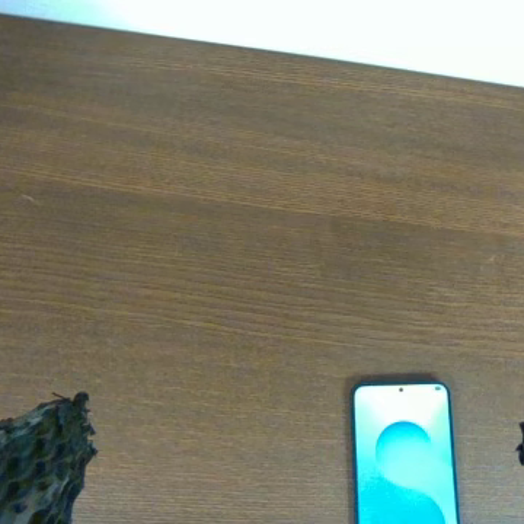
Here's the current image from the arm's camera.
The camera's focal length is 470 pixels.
Question: How far must the arm move sideways so the gripper is aligned with the phone (cm)?
Answer: right by 6.6 cm

Question: remaining fingertip advance to the phone (cm)?
Answer: 19.0 cm

